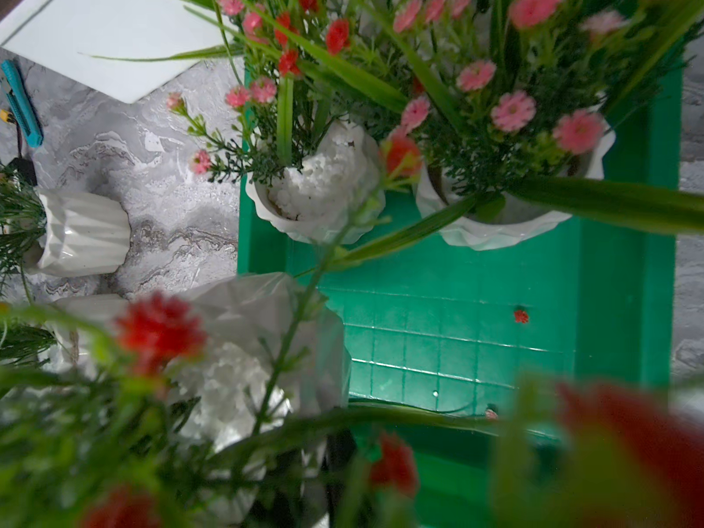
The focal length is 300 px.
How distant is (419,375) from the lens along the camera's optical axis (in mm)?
245

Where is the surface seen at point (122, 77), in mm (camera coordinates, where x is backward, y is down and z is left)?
(-286, -186, 246)

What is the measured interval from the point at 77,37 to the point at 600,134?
38.3cm

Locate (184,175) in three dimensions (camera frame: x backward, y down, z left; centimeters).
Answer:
(-30.6, -9.2, 18.6)

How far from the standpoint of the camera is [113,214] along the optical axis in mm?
309

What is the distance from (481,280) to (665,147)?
0.11m

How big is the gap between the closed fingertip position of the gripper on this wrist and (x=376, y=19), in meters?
0.13

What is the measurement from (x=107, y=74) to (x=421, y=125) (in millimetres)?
353

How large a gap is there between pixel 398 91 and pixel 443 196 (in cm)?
7.5

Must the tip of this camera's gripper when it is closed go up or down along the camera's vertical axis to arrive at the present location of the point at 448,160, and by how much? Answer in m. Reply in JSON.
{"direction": "up", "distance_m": 0.091}

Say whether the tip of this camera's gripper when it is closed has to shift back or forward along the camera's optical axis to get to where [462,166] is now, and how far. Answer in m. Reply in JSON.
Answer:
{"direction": "forward", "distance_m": 0.043}

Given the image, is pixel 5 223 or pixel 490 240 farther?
pixel 5 223

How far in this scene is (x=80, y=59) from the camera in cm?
25.3

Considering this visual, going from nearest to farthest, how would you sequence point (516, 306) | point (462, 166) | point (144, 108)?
point (462, 166)
point (516, 306)
point (144, 108)

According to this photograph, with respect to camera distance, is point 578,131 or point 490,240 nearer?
point 578,131

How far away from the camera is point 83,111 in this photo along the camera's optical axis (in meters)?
0.35

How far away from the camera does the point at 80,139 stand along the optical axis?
34.7 centimetres

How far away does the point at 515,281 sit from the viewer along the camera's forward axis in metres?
0.23

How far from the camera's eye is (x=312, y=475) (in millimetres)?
69

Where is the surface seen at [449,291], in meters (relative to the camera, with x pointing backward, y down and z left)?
(-0.240, 0.020, -0.074)

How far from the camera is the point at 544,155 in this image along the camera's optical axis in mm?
101

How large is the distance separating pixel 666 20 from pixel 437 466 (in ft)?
0.81

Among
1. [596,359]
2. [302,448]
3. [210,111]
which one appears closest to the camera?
[302,448]

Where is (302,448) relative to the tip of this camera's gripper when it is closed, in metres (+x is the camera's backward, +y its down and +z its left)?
(0.025, -0.008, 0.001)

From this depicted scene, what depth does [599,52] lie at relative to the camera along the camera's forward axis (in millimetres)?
96

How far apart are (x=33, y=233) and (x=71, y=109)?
0.640ft

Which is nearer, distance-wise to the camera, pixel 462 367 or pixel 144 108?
pixel 462 367
